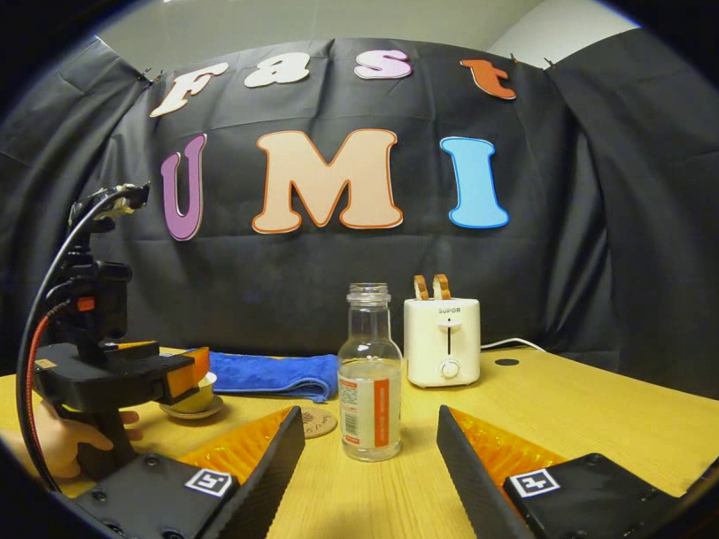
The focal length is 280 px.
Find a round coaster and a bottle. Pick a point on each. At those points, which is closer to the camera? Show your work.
Round coaster: at (319, 422), depth ≈ 36.5 cm
Bottle: at (369, 380), depth ≈ 25.4 cm
Compare the depths: 25.4 < 36.5
Closer to the camera: bottle
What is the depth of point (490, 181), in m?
0.706
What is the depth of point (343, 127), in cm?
69.2
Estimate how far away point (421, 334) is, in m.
0.499
